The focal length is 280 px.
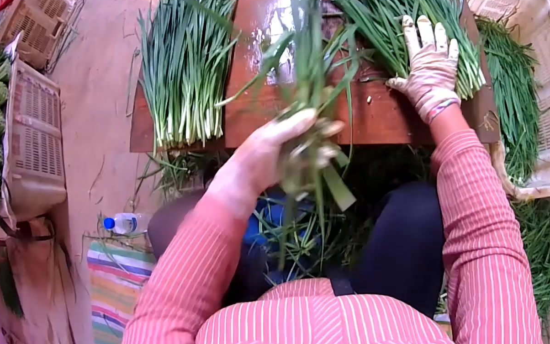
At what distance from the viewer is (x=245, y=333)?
8.90 inches

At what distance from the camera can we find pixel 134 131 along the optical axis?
57.2cm

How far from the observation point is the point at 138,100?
576 millimetres

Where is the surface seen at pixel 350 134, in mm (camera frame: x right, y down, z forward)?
(130, -64, 469)

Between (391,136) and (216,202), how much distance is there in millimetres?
316

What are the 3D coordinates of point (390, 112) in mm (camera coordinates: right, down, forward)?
(204, -105, 458)

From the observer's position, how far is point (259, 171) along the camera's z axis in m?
0.329

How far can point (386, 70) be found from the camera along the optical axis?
464 millimetres

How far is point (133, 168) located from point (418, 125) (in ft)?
3.038

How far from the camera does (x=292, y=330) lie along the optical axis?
232mm

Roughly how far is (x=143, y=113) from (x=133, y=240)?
553mm

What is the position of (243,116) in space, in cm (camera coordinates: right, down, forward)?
(-5.8, -10.0, 50.1)

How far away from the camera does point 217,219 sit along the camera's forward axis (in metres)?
0.317

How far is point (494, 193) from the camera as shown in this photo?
25.2cm

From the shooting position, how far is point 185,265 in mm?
300

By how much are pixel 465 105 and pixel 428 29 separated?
17.1 centimetres

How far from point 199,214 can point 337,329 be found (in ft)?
0.652

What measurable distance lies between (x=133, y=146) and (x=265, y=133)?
15.59 inches
